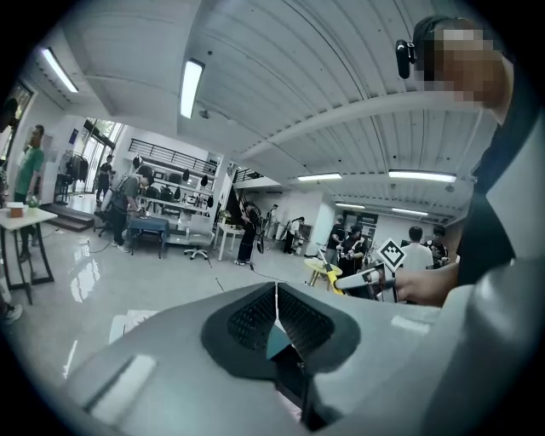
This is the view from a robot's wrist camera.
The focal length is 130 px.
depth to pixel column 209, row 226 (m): 2.8
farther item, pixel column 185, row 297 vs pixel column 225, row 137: pixel column 225, row 137
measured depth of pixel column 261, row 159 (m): 3.7
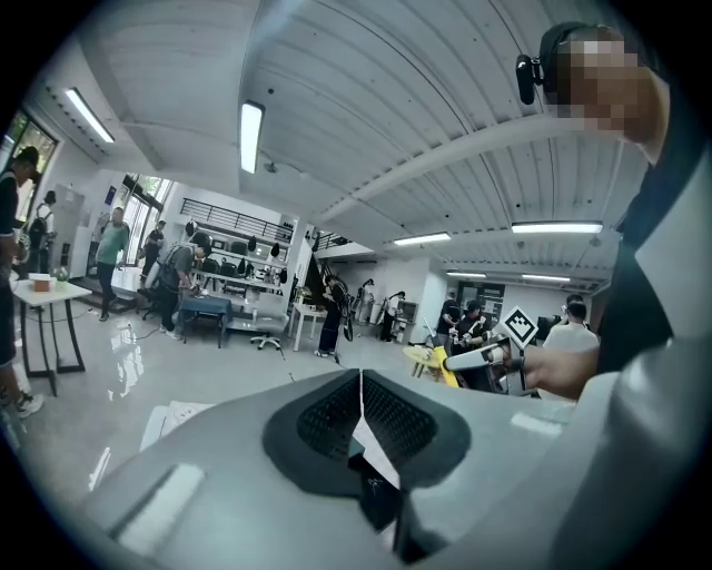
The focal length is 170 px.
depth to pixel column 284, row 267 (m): 3.0
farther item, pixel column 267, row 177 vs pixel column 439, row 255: pixel column 439, row 255
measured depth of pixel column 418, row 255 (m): 4.7
